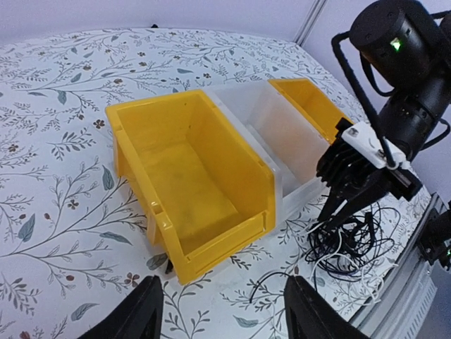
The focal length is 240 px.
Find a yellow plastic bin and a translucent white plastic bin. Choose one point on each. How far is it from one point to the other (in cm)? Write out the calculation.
Yellow plastic bin: at (202, 186), depth ≈ 29.0 cm
Translucent white plastic bin: at (282, 137), depth ≈ 34.9 cm
Offset in the image plane ≈ 13.2 cm
Depth offset = 34.9 - 29.0 = 5.9 cm
Straight-line distance = sqrt(offset in the image plane^2 + depth offset^2) = sqrt(13.2^2 + 5.9^2) = 14.5 cm
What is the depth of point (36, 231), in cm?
19.2
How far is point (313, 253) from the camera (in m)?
0.285
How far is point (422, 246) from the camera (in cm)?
35.4
